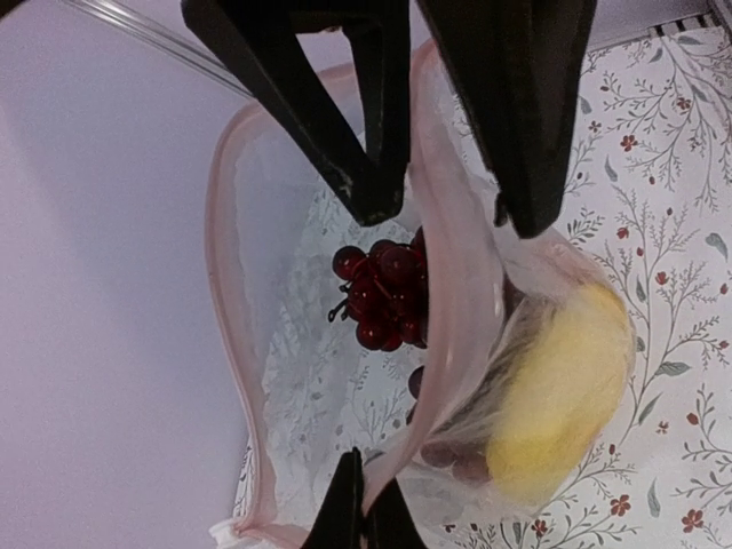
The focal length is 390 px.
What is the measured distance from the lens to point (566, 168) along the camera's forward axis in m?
0.068

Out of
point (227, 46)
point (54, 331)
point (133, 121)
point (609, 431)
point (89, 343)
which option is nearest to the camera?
point (227, 46)

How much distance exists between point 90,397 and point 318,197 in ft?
1.745

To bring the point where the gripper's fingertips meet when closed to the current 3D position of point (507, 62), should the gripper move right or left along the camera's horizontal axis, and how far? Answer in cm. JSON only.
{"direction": "right", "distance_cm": 2.0}

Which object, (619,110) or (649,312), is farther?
(619,110)

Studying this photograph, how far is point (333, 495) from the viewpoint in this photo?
71 millimetres

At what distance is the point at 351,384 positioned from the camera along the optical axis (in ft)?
1.612

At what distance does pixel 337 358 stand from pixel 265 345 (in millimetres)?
190

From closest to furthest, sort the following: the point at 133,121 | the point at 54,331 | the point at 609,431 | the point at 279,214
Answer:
the point at 609,431
the point at 54,331
the point at 133,121
the point at 279,214

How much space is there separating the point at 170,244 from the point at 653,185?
0.654 metres

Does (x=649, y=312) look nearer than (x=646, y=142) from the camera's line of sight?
Yes

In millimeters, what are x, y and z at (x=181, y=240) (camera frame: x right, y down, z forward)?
(-300, -47, 597)

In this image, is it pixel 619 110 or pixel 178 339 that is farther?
pixel 178 339

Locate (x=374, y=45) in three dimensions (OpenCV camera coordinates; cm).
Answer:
(0.3, -6.6, 10.2)

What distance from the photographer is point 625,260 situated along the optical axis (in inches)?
11.39

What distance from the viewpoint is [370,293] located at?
21.0 centimetres

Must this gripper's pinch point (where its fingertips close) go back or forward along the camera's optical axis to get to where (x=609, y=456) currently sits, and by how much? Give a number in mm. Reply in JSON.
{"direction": "forward", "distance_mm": 151}

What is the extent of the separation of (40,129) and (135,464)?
55.7cm

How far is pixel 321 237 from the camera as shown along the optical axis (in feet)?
2.172

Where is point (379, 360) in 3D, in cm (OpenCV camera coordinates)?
(2.0, 11.2, 47.0)

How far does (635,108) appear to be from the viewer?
0.311 m

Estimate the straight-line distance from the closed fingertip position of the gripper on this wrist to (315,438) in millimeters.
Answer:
455

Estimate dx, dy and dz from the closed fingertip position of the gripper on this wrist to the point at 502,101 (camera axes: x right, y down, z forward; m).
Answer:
(0.021, -0.077, -0.041)

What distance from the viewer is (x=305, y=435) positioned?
0.522 meters

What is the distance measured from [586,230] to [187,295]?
0.575 m

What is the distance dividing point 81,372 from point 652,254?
724 mm

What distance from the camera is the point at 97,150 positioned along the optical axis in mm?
503
